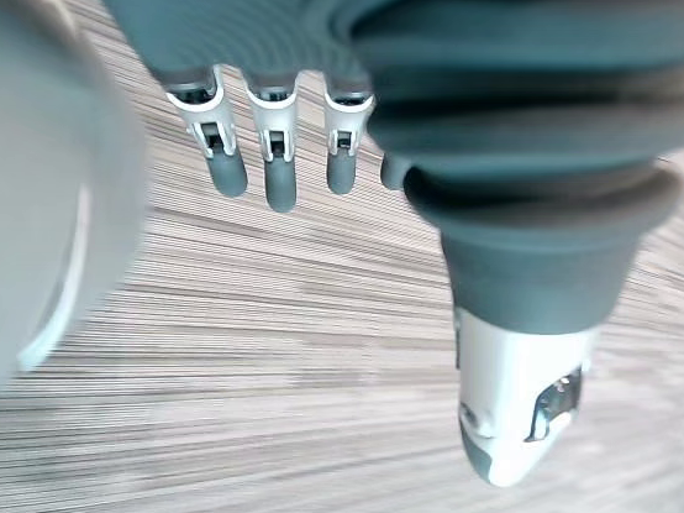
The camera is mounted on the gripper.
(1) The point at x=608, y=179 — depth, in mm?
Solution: 71
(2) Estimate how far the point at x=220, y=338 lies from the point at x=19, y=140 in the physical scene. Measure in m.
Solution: 0.463
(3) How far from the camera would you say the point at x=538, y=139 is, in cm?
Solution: 6.5
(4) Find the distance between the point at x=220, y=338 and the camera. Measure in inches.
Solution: 23.5
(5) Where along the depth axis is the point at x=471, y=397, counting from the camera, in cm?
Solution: 16.7
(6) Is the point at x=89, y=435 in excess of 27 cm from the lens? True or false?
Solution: true
